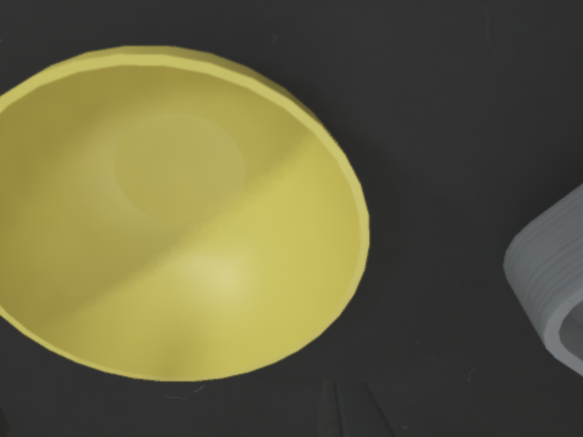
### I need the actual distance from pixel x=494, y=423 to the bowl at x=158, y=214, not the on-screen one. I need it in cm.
27.4 cm

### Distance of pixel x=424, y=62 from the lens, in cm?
21.0 cm

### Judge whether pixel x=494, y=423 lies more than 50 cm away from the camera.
nope

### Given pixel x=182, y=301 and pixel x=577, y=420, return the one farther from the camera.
pixel x=577, y=420

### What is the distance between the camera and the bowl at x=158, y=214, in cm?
24.0 cm

